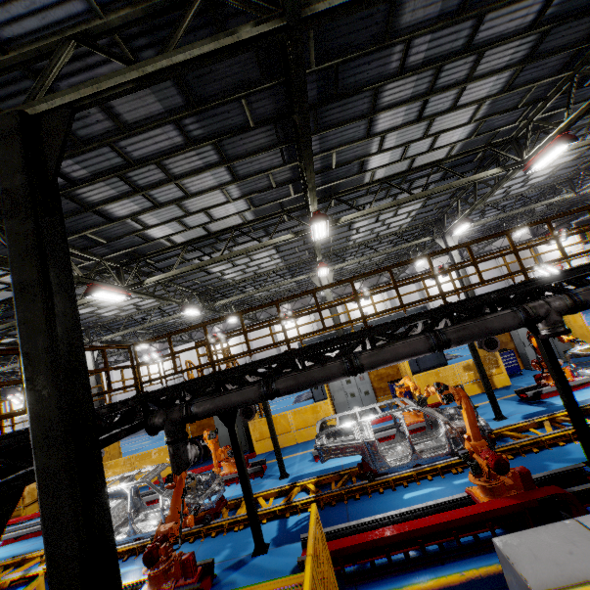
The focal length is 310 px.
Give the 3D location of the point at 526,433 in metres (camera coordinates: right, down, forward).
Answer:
(6.73, 4.02, 9.23)

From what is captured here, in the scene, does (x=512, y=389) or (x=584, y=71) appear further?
(x=512, y=389)

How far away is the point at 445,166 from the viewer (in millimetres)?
11944

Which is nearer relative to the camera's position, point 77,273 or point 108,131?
point 108,131

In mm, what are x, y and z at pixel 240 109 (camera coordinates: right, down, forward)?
(-1135, -3840, 6353)

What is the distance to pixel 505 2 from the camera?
560cm

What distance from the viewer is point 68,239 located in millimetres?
9174

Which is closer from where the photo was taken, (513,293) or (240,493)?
(513,293)

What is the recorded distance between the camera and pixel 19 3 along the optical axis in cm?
376

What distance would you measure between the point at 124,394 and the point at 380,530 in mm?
35830

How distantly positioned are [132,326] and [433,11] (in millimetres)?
24481

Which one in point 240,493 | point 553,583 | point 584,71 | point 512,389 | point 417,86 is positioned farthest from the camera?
point 512,389

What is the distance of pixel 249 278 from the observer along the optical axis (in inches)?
753

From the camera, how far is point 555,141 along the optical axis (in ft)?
30.4

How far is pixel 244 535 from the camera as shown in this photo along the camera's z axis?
27.2 ft

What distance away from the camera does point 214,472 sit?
36.1ft

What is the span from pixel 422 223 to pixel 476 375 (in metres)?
8.95

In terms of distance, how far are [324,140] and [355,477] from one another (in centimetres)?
968

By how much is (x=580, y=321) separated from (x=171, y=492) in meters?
18.0

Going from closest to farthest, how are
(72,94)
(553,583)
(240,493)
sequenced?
(553,583) < (72,94) < (240,493)

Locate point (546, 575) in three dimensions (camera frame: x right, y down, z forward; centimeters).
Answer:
(179, 199, 229)

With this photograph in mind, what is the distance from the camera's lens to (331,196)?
37.4 feet

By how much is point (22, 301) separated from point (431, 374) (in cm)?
1493
